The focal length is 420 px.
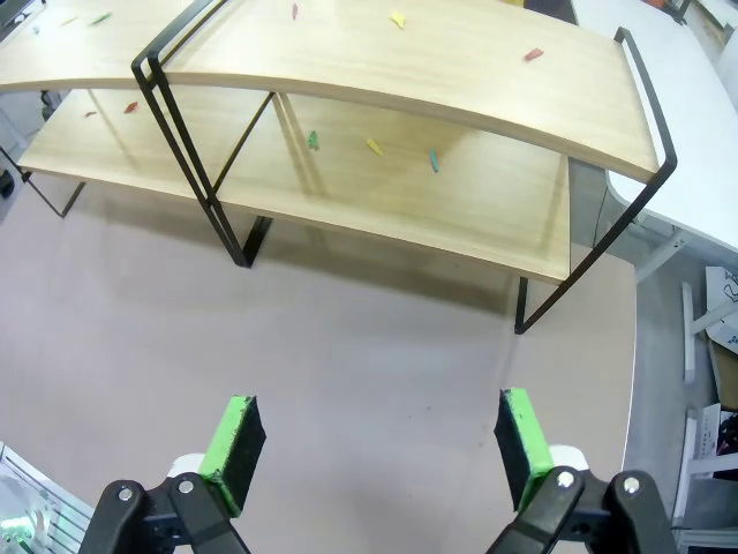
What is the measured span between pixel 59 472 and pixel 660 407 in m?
1.726

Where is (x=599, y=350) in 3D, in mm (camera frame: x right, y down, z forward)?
(332, 94, 538)

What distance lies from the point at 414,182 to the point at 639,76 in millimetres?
265

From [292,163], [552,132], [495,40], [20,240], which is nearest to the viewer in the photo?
[552,132]

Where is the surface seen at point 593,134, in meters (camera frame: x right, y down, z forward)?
(0.160, -0.109, 0.257)

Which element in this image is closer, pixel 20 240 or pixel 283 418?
pixel 283 418

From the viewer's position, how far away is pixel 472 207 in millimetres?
440

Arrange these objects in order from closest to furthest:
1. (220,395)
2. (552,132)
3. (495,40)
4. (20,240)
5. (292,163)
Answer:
(552,132) → (495,40) → (292,163) → (220,395) → (20,240)

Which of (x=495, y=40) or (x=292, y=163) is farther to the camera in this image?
(x=292, y=163)

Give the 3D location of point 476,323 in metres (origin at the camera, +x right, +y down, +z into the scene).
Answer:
(0.145, 0.052, 0.554)

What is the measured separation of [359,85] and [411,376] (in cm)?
36.7

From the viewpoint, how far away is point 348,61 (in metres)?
0.279

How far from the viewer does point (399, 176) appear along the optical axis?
0.456 meters

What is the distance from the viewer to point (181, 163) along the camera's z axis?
373 mm

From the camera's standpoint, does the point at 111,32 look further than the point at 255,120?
No

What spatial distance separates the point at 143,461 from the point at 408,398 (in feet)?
1.207

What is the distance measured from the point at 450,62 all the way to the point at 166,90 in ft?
0.754

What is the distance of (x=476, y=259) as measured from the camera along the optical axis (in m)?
0.415

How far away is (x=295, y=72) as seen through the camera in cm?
27.3

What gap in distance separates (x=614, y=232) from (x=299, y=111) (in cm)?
39.6

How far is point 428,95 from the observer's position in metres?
0.264

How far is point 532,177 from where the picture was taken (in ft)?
1.510

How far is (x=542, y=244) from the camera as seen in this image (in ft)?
1.381
